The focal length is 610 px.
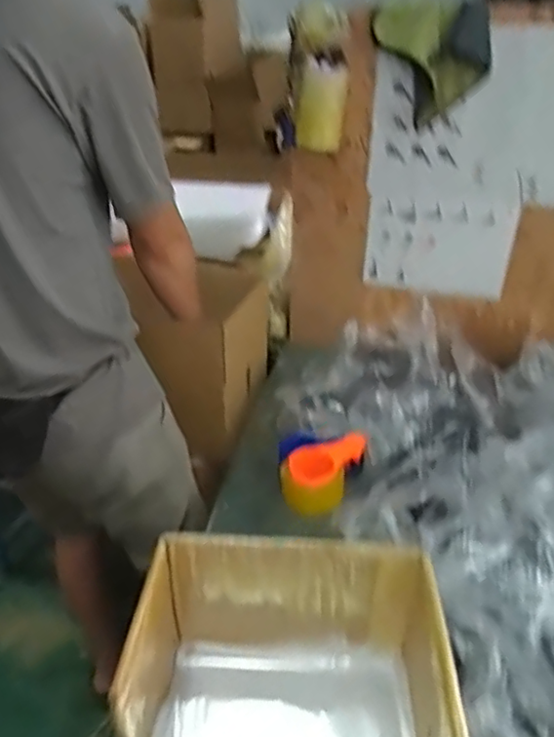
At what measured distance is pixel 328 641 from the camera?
0.760 meters

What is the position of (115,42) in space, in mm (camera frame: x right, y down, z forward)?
(-192, -387, 726)

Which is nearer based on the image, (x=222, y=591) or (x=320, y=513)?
(x=222, y=591)

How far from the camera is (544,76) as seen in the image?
3.433 feet

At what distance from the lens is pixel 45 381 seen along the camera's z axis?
857 mm

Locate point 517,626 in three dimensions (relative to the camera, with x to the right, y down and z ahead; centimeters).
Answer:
(25.7, 27.6, 65.1)

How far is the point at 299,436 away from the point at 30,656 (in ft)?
3.428

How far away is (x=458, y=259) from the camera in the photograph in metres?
1.266

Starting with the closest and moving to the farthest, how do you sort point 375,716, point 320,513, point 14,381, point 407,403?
point 375,716 < point 14,381 < point 320,513 < point 407,403

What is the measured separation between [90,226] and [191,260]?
0.851 ft

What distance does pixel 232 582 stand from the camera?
2.301ft

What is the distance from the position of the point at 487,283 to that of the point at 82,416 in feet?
2.785

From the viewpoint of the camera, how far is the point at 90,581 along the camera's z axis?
4.651 feet

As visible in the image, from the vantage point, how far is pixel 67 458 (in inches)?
36.46

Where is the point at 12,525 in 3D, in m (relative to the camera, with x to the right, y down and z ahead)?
(-0.821, 0.489, 1.868)

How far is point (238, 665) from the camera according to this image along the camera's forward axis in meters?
0.763

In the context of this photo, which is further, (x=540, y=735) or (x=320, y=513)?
(x=320, y=513)

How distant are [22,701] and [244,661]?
1046 mm

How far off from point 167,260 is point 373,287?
0.507m

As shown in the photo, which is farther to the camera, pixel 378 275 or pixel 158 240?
pixel 378 275

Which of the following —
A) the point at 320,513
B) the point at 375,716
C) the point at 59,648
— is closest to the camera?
the point at 375,716

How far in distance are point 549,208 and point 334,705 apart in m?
0.932

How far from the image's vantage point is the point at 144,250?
100.7 centimetres
